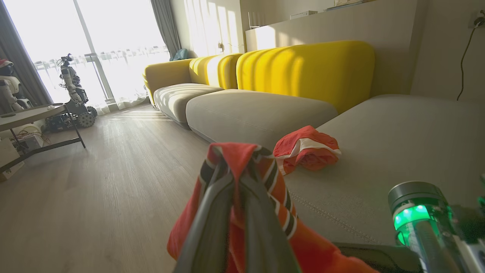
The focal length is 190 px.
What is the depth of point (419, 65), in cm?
113.8
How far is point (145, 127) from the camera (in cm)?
226.1
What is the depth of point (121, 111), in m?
3.309
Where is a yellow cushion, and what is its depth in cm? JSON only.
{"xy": [322, 71], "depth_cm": 116.1}
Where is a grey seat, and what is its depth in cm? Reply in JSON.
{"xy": [172, 96], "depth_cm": 203.0}
